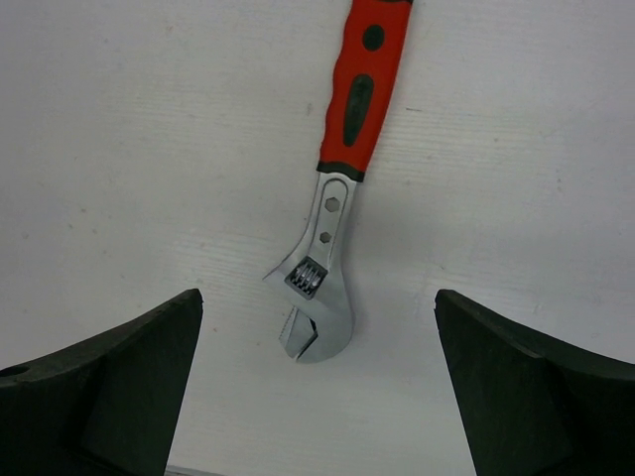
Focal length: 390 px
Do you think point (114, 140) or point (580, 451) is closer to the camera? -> That would be point (580, 451).
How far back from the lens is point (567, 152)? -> Close to 22.5 cm.
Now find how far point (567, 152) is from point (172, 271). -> Roughly 25.8 cm in a straight line.
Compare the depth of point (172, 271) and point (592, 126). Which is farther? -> It would be point (172, 271).
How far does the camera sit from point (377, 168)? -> Estimated at 23.9 cm.
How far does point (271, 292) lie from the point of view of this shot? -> Looks like 25.8 cm.
